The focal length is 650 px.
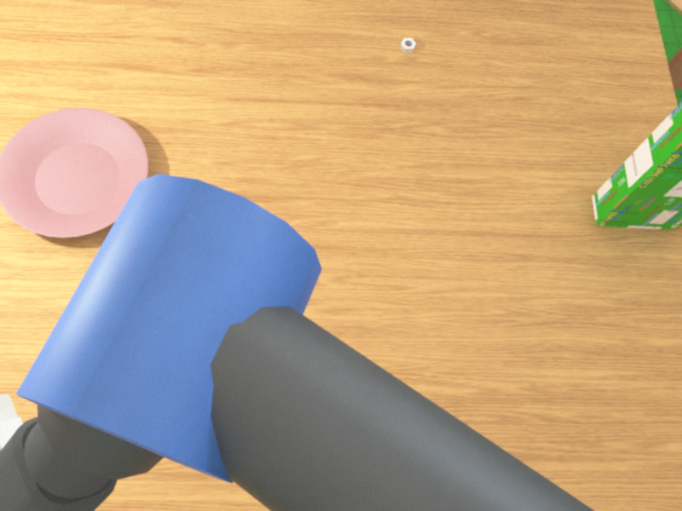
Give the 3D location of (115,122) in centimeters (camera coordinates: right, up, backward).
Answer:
(-25.0, 14.8, -71.8)

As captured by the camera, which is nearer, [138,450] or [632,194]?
[138,450]

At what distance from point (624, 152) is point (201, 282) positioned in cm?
67.9

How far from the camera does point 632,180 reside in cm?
66.2

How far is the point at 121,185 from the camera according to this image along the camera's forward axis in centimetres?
70.4

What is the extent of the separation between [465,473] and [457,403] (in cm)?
43.9

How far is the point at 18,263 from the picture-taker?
0.67 metres

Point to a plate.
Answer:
(71, 171)

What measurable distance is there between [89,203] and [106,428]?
0.53 meters

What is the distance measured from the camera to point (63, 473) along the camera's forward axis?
1.014 feet

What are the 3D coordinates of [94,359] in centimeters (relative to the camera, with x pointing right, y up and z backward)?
(-8.8, -3.7, -23.0)

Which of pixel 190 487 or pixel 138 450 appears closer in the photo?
pixel 138 450

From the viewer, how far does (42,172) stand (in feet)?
2.31

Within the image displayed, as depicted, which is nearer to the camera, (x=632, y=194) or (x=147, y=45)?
(x=632, y=194)

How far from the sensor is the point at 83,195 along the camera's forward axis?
0.70 metres

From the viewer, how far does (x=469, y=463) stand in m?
0.23

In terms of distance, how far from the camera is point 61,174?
707 mm

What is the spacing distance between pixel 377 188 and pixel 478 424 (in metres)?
0.28
